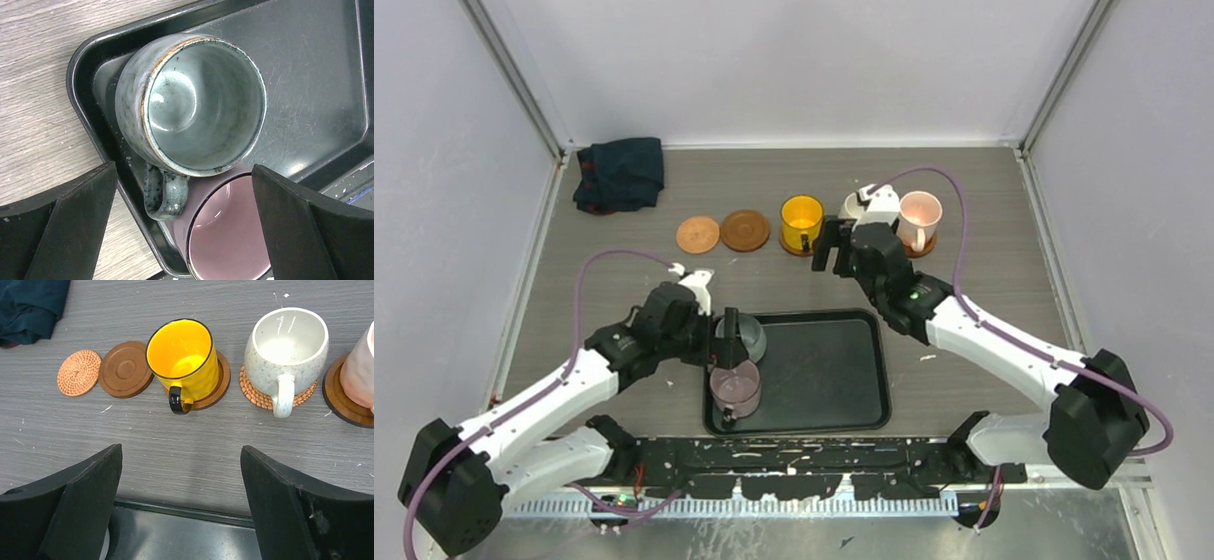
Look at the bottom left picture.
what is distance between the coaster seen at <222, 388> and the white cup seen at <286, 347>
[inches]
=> 4.0 inches
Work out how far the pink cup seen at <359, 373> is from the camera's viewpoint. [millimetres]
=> 245 millimetres
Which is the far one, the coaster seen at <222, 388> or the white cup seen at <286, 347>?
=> the coaster
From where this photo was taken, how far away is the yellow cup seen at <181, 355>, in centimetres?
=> 35.5 centimetres
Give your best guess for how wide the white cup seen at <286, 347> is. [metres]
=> 0.093 metres
